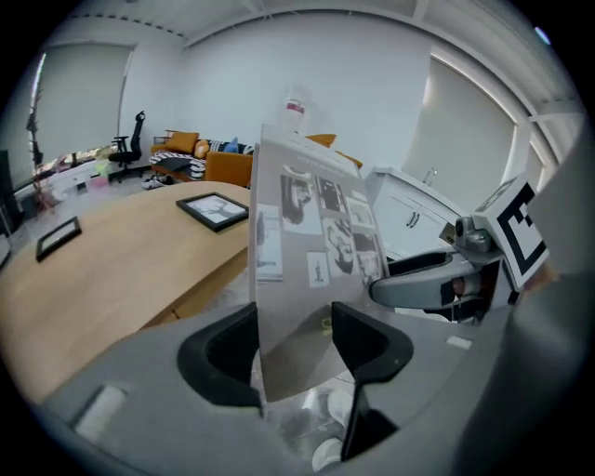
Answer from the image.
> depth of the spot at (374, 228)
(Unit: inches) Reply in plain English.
The camera sees the spot at (374, 228) at a depth of 5.5 in.
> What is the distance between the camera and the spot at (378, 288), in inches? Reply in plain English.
The depth of the spot at (378, 288) is 5.0 in.
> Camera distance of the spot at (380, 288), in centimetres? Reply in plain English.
The estimated depth of the spot at (380, 288) from the camera is 12.4 cm.
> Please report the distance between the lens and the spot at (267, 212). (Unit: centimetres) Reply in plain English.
From the viewpoint of this photo, the spot at (267, 212) is 9.9 cm away.
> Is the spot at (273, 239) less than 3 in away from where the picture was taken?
no
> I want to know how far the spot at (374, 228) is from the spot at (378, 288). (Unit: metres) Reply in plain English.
Measured point to point, the spot at (374, 228) and the spot at (378, 288) are 0.063 m apart.
